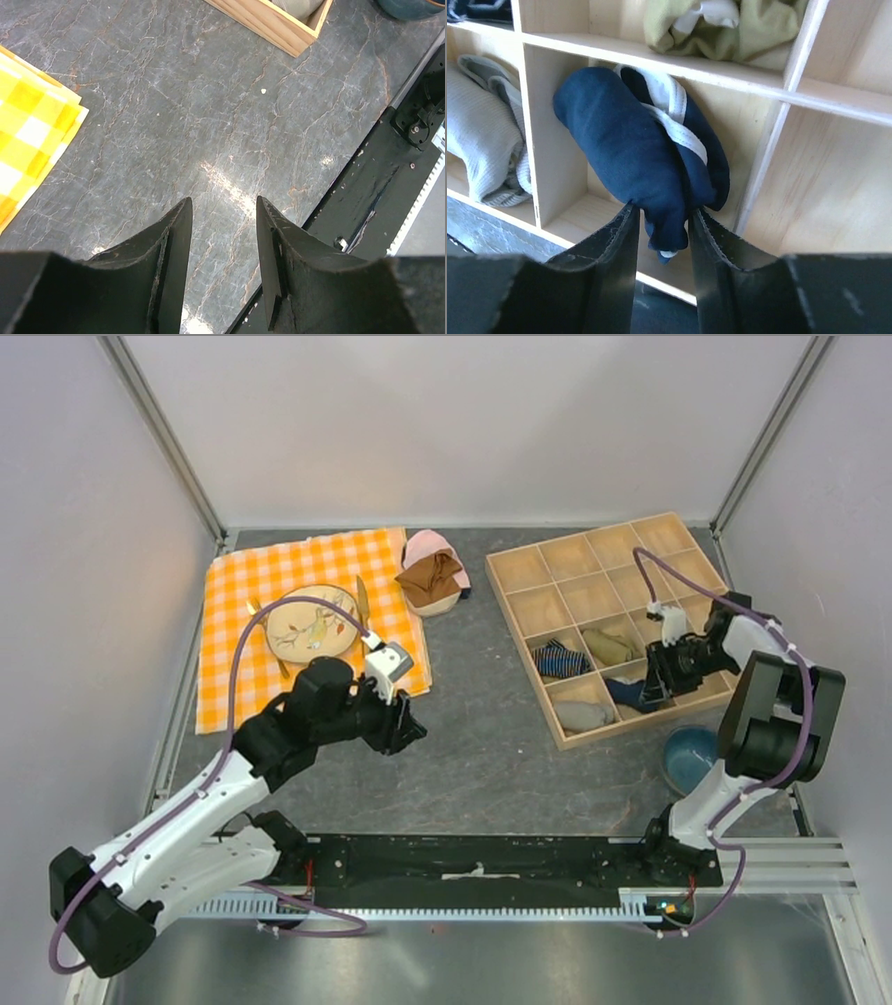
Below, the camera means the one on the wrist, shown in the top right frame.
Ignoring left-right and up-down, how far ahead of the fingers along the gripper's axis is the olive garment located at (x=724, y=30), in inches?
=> approximately 1.5 in
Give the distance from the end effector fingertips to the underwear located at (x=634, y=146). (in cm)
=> approximately 4.1 cm
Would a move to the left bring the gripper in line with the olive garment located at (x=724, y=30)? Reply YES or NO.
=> NO
